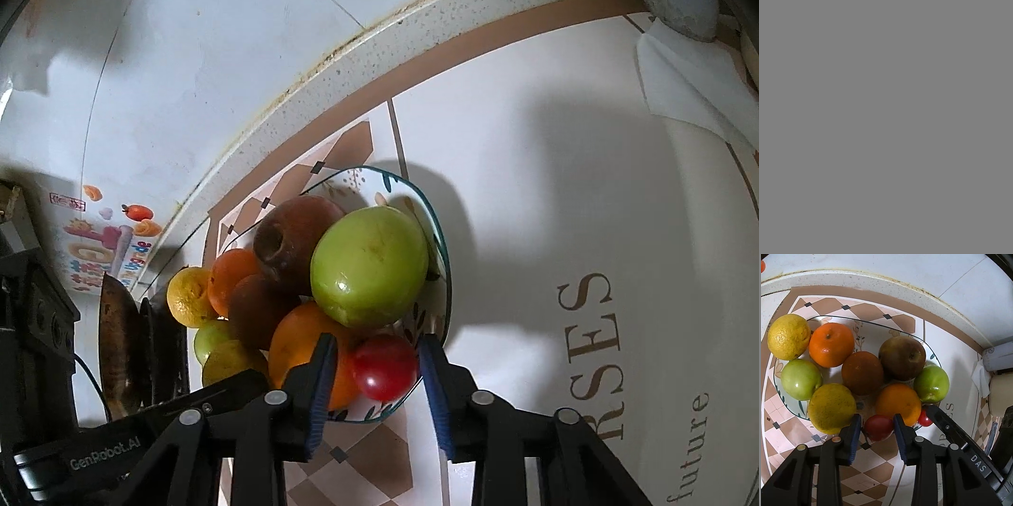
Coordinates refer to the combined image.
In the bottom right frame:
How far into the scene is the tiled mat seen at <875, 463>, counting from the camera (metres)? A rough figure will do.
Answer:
Around 0.17m.
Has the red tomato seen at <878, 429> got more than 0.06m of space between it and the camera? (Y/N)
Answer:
Y.
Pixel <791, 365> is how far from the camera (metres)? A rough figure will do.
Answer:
Around 0.10m.
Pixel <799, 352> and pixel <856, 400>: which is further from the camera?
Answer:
Pixel <856, 400>.
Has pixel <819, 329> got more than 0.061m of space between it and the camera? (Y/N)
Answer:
Y.
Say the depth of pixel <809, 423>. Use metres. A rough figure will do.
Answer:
Around 0.15m.
